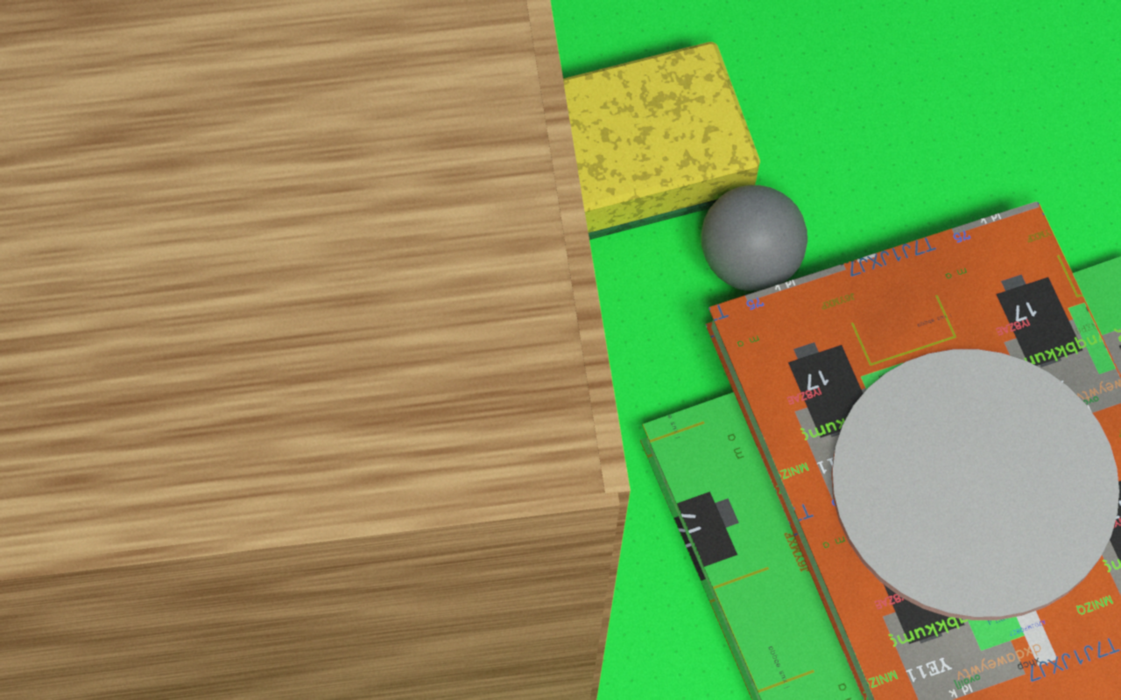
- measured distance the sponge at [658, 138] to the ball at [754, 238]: 6 centimetres.
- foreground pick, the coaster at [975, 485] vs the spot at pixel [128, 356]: The spot at pixel [128, 356].
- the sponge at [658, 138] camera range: 118 centimetres.
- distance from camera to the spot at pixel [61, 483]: 83 centimetres.
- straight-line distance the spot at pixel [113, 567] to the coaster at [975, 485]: 40 centimetres.
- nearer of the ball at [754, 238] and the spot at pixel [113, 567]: The spot at pixel [113, 567].
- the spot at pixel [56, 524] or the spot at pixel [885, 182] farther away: The spot at pixel [885, 182].
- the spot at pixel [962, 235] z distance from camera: 117 centimetres.
